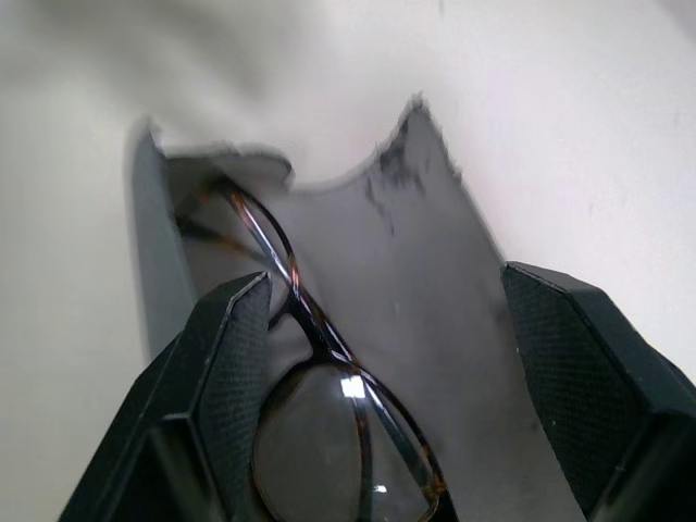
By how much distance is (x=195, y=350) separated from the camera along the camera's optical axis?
0.215 feet

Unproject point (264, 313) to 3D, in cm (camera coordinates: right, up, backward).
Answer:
(-1.7, -1.2, -9.5)

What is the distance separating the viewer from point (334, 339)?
156mm

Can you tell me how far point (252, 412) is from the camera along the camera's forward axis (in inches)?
3.14

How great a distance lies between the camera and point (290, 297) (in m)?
0.16

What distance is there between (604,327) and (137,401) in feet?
0.23

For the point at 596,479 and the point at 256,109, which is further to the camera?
the point at 256,109

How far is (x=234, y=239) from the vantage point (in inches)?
5.89

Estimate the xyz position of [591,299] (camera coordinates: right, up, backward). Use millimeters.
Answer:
(42, -6, -71)

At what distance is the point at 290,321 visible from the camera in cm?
15.4

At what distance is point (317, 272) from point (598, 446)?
12.0 centimetres

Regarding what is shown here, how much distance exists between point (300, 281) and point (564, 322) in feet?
0.35

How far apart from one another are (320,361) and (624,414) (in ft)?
0.34

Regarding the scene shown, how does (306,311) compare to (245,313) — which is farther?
(306,311)

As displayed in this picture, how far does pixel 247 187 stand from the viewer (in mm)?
173

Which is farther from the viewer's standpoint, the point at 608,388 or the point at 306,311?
the point at 306,311

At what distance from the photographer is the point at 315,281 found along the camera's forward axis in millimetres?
170

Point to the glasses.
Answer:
[326, 434]
